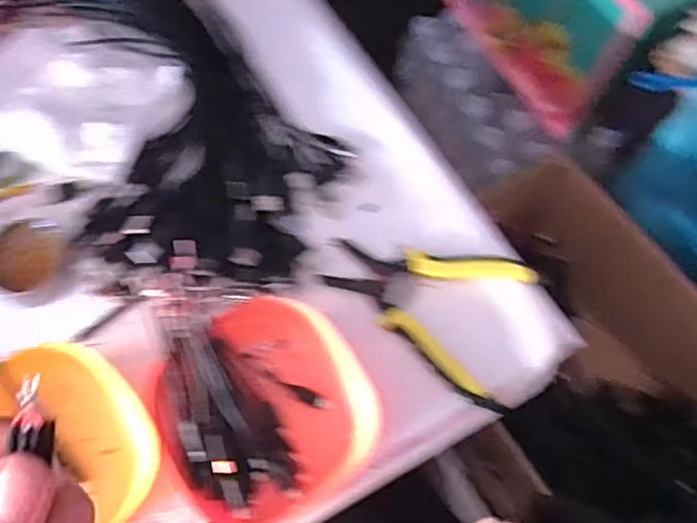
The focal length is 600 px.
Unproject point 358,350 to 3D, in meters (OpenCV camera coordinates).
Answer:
(0.007, 0.065, 0.438)

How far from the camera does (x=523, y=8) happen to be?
84.2 cm

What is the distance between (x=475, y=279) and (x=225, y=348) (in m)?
0.20

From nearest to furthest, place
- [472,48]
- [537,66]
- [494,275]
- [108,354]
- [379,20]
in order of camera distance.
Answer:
[108,354] → [494,275] → [537,66] → [472,48] → [379,20]

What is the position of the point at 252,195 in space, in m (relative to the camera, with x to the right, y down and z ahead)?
(-0.078, -0.054, 0.486)

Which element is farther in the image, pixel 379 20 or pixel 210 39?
pixel 379 20

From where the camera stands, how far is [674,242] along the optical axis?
0.69 metres

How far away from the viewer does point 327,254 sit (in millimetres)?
475

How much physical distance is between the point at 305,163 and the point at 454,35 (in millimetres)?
589

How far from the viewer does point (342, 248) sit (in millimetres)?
479

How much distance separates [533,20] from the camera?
2.744 feet

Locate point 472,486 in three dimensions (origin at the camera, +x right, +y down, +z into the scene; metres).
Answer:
(0.136, 0.249, 0.669)

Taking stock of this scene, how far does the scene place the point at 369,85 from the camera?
1.784ft

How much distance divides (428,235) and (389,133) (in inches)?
3.99

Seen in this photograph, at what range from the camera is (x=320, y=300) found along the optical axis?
0.45 meters

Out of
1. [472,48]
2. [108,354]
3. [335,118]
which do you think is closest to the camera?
[108,354]

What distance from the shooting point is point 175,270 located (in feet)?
1.37

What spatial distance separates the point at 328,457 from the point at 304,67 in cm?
34.3

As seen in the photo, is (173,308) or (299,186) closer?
(173,308)

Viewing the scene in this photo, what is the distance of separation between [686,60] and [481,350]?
34.6 cm

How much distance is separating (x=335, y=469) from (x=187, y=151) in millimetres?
285

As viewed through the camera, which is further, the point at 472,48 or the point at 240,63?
the point at 472,48

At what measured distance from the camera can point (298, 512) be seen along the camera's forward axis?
385mm
